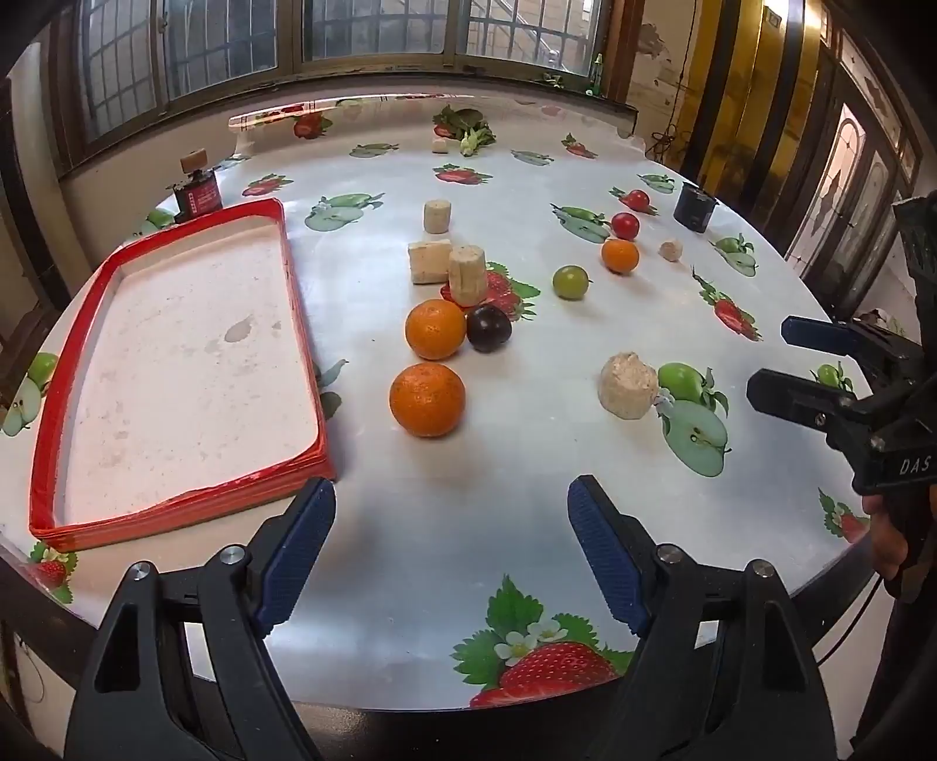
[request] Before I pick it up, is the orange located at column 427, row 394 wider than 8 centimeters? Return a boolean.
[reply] False
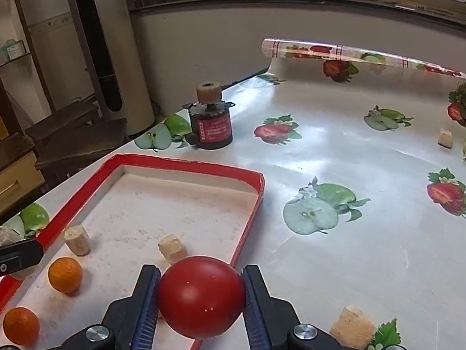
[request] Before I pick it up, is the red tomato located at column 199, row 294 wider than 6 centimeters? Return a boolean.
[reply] False
